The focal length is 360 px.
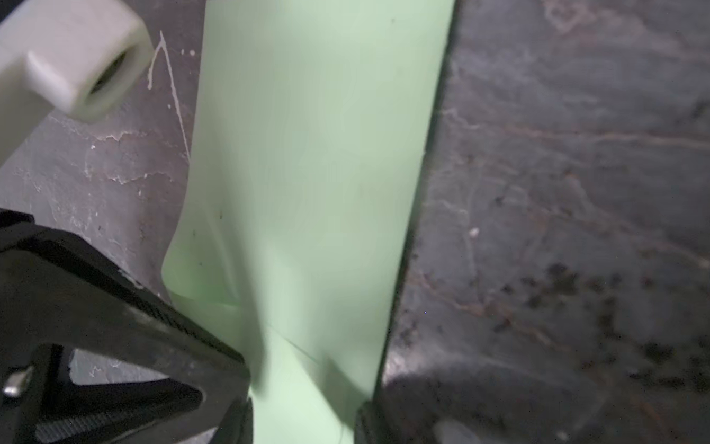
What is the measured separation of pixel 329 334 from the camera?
108 millimetres

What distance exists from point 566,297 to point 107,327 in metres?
0.110

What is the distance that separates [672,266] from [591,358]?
0.021m

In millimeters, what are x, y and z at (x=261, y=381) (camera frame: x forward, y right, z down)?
(124, -34, 53)

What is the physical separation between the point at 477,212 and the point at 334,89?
51mm

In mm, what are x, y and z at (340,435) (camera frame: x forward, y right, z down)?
(107, -5, 59)

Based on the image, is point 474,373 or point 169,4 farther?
point 169,4

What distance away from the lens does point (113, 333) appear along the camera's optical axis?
9.0 centimetres

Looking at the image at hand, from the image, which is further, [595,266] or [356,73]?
[356,73]

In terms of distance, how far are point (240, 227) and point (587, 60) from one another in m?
0.105

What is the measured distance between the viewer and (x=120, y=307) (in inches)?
3.67

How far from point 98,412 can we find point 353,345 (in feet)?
0.276

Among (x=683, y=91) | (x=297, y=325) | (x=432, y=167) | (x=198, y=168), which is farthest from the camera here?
(x=198, y=168)

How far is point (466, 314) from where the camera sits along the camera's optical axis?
0.088 m

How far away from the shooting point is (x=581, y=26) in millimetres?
75

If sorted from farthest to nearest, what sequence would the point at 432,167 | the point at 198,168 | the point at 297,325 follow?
1. the point at 198,168
2. the point at 297,325
3. the point at 432,167

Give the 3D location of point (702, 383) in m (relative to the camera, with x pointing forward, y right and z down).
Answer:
(0.070, 0.058, 0.025)

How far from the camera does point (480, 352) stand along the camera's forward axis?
8.7 centimetres

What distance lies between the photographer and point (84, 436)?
0.095 metres

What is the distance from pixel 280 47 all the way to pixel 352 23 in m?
0.027

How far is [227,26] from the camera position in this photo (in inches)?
4.93

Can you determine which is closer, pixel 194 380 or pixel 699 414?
pixel 699 414

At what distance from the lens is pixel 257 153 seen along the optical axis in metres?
0.120
